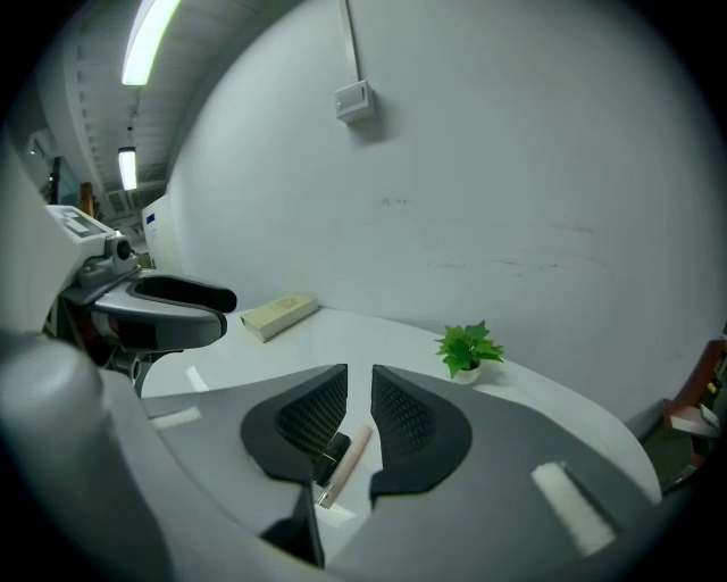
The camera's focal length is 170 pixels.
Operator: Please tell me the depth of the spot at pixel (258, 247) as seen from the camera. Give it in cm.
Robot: Depth: 66 cm.
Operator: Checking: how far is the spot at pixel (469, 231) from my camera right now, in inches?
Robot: 13 in from the camera.
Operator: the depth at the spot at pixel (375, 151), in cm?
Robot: I'd estimate 35 cm.
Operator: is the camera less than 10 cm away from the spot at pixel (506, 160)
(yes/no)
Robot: no
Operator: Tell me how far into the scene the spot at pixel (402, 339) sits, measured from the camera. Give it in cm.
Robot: I'd estimate 40 cm.
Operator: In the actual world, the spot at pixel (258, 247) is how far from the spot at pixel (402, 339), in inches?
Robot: Approximately 27 in.
